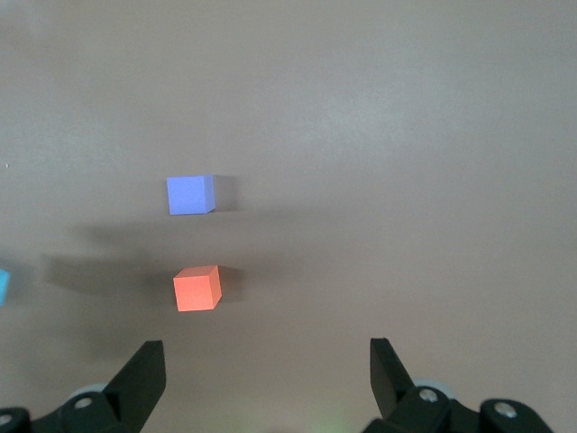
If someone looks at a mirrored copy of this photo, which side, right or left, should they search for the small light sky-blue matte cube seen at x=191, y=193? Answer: right
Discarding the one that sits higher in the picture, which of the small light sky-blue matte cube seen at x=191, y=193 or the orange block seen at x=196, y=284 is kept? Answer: the orange block
